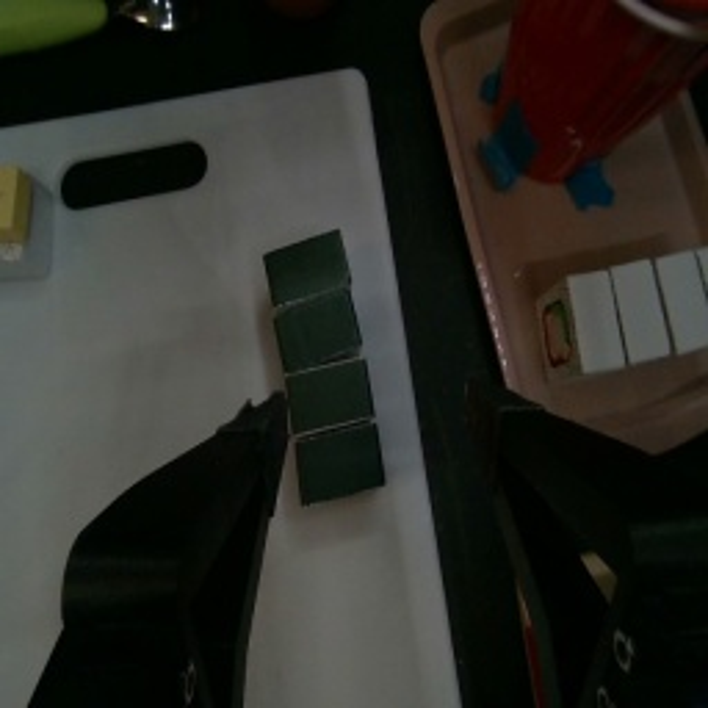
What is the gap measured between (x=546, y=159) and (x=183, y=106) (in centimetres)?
20.6

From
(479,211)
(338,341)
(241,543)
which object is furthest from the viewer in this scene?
(479,211)

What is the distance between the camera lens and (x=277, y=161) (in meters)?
0.248

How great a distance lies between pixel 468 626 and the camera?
0.687 ft

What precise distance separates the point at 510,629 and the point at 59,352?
249mm

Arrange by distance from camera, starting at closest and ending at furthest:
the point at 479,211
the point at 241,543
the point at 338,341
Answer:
the point at 241,543
the point at 338,341
the point at 479,211

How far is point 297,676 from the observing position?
0.200m

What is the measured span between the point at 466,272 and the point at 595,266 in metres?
0.076

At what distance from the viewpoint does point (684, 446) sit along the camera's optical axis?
234mm

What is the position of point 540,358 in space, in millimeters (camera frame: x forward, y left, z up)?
(236, -100, -2)

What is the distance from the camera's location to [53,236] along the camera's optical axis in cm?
23.1

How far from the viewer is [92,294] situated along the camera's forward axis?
227 millimetres

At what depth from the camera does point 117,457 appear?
8.37 inches

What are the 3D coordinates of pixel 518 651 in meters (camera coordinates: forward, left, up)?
(0.209, -0.078, -0.109)

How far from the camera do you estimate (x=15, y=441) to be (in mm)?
211

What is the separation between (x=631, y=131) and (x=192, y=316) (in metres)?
0.231

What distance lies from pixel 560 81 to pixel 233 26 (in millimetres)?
190

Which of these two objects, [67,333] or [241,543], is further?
[67,333]

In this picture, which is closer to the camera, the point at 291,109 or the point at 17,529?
the point at 17,529

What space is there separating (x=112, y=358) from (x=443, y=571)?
18.6cm

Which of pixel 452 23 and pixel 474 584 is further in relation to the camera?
pixel 452 23

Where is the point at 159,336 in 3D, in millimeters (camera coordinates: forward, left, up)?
(225, 103, 6)

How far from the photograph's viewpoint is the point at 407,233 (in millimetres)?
245
